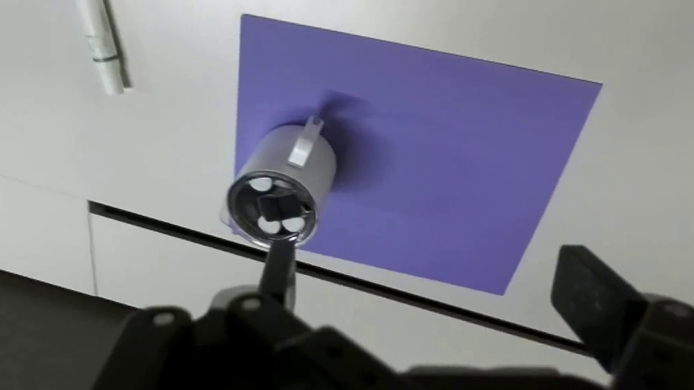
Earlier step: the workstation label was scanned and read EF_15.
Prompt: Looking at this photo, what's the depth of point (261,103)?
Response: 49.2 centimetres

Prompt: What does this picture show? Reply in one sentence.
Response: A black robot gripper is at a white mug with a handle and a lid, over a purple sheet on a white surface.

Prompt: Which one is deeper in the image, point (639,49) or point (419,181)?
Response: Point (419,181)

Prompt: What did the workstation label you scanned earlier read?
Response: It read EF_15.

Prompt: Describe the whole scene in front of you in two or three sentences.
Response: A white surface holds a flat purple sheet, with a white mug that has a clear lid with a black piece on it near the sheet's left side. A white marker-like object lies at the upper left, and a dark gap runs across the surface below the sheet. Black gripper fingers reach in from the bottom of the view.

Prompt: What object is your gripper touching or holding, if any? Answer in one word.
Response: Mug

